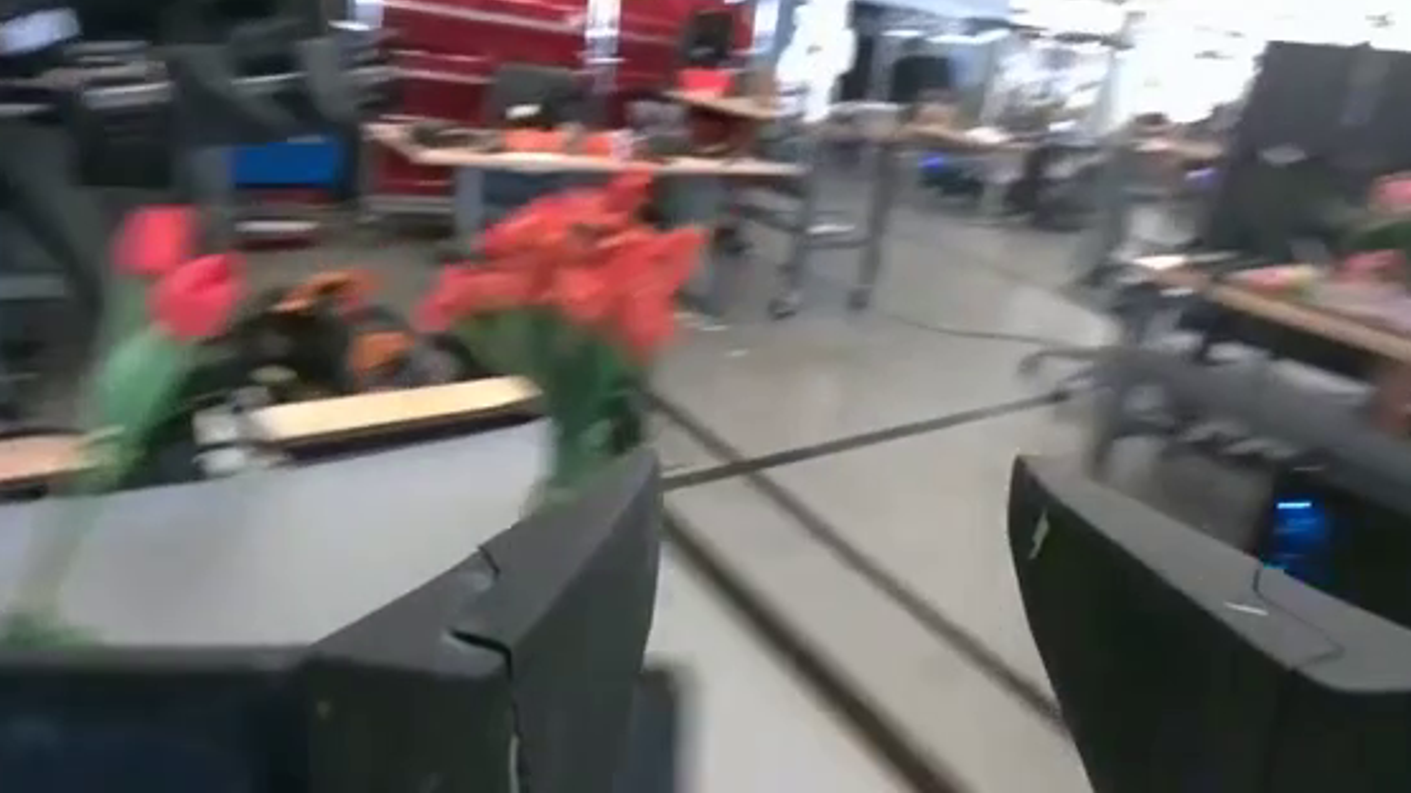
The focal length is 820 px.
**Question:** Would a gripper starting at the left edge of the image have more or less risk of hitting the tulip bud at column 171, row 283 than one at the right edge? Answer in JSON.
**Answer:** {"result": "more"}

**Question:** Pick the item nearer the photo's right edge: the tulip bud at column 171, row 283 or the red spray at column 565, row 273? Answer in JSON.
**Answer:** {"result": "the red spray"}

